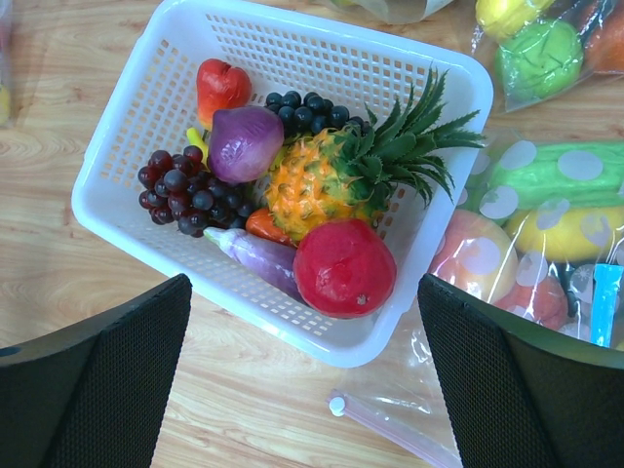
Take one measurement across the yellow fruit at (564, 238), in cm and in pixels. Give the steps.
True size ≈ 3.4 cm
Endpoints: (563, 213), (565, 260)
Apparent size = sqrt((565 - 563)^2 + (260 - 213)^2) = 47 px
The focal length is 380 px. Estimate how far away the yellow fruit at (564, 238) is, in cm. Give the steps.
Depth = focal length * true size / apparent size = 380 * 3.4 / 47 = 27.5 cm
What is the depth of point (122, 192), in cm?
41.7
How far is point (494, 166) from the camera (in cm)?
28.0
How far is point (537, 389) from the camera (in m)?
0.073
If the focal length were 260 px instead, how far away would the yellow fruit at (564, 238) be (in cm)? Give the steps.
Depth = focal length * true size / apparent size = 260 * 3.4 / 47 = 18.8 cm
